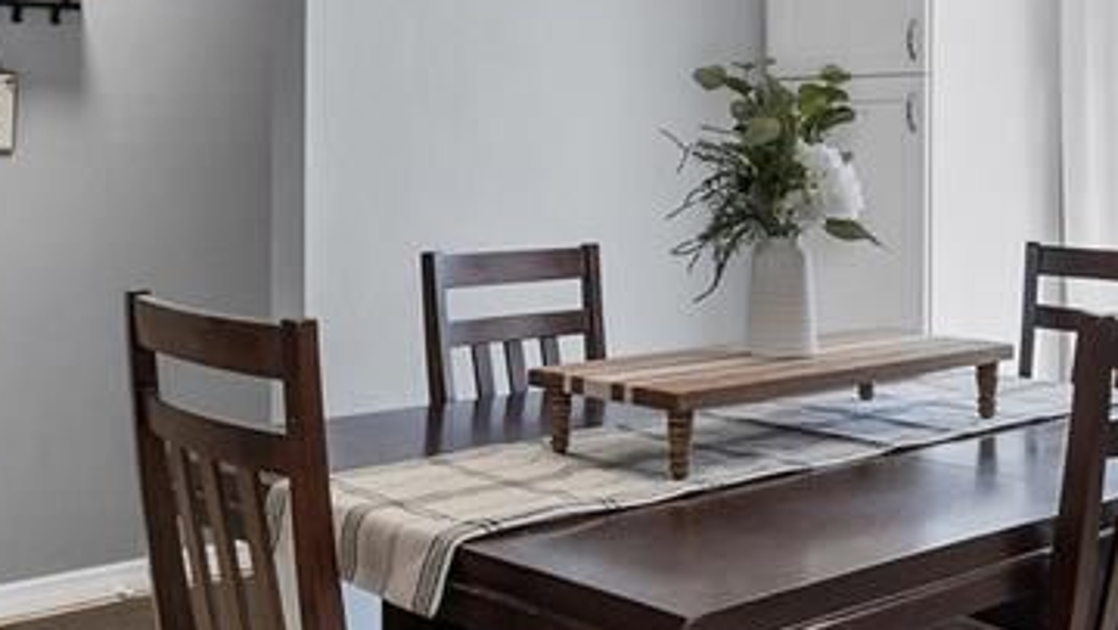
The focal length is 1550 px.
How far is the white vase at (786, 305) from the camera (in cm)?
254.1
